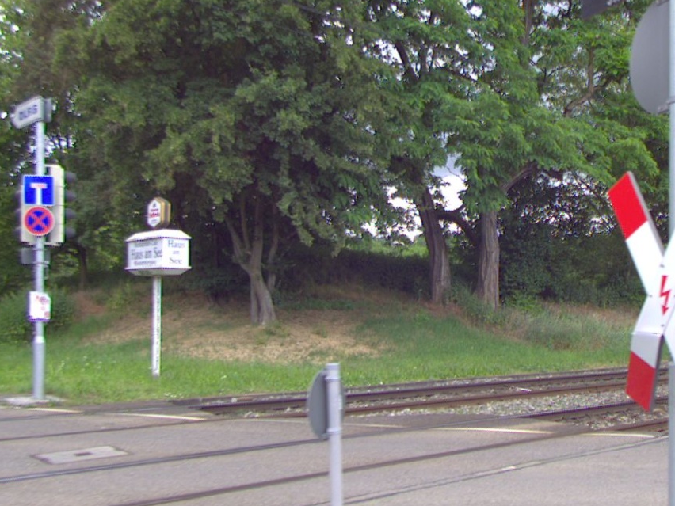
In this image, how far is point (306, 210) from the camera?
20020mm

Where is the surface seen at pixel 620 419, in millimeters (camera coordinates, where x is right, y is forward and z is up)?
(4452, 11852, -2501)

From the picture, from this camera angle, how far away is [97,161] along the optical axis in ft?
71.7

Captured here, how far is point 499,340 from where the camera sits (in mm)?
22785

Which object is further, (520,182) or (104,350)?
(520,182)

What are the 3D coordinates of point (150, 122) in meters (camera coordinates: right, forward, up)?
(-4.17, 18.49, 2.82)

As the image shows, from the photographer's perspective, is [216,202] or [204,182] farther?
[216,202]

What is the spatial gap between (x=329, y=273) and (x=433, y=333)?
647 centimetres

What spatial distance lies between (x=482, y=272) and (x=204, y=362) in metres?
12.3

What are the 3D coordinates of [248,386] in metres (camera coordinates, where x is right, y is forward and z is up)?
(-1.57, 14.21, -2.31)

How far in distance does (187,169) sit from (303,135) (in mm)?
2675

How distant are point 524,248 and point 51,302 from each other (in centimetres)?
1517

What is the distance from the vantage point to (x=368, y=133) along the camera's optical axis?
1849 cm

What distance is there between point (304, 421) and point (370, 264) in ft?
63.6

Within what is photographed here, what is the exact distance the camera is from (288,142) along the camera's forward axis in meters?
18.0

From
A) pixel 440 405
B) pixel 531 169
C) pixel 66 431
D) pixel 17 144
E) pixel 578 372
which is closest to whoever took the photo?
pixel 66 431

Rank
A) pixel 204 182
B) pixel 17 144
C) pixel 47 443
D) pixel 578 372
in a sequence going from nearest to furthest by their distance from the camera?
pixel 47 443
pixel 204 182
pixel 578 372
pixel 17 144

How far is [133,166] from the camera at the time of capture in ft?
68.2

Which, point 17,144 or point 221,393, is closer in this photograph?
point 221,393

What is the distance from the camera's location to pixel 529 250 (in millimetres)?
26571

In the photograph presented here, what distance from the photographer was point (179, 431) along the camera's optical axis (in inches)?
364

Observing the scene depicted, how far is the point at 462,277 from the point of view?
27.1m

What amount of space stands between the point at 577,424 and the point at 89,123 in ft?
42.3
